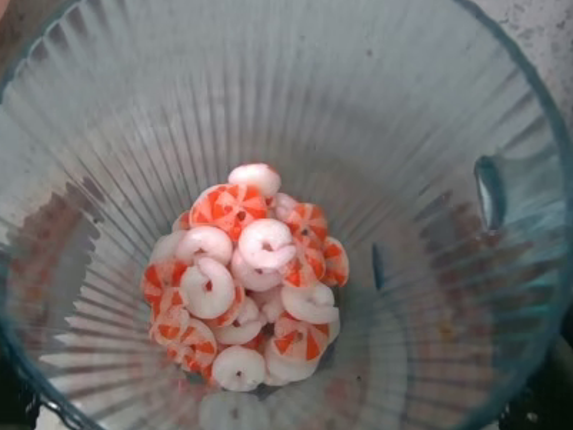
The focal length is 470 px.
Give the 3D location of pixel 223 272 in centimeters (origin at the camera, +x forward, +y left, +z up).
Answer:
(12.4, 1.7, -1.5)

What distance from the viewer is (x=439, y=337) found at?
0.11 m

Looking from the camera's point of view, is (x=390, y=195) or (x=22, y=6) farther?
(x=22, y=6)

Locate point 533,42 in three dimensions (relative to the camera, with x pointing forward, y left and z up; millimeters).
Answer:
(220, -106, 75)

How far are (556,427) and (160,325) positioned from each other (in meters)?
0.09

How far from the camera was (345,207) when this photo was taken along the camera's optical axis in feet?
0.47

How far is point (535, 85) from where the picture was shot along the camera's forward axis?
0.10 m

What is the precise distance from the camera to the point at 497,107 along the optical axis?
0.10 metres

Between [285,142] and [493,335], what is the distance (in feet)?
0.24

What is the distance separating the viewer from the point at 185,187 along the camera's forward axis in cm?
13.5

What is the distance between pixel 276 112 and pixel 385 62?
31mm

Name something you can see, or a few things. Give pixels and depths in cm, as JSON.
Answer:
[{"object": "cup", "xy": [266, 125], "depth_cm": 13.3}]

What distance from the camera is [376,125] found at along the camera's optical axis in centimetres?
12.4

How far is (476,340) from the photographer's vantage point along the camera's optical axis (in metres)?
0.10

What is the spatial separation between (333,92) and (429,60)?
25 mm

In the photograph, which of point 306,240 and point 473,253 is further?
point 306,240

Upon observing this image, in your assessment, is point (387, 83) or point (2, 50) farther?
point (2, 50)

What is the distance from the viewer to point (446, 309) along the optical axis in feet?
0.36
